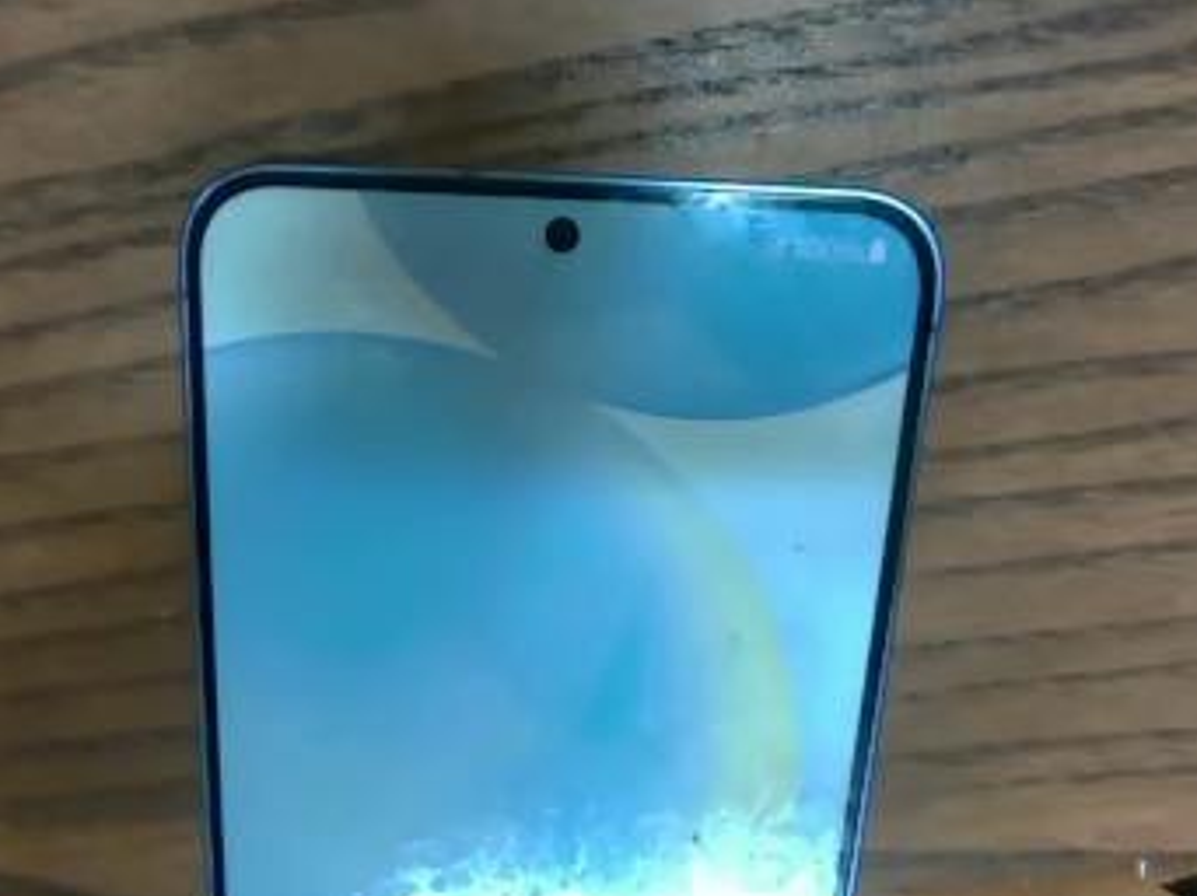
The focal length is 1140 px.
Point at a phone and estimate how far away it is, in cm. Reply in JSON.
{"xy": [561, 383], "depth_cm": 11.6}
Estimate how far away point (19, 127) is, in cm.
11.6
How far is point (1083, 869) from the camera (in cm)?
14.2
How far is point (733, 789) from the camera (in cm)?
13.0
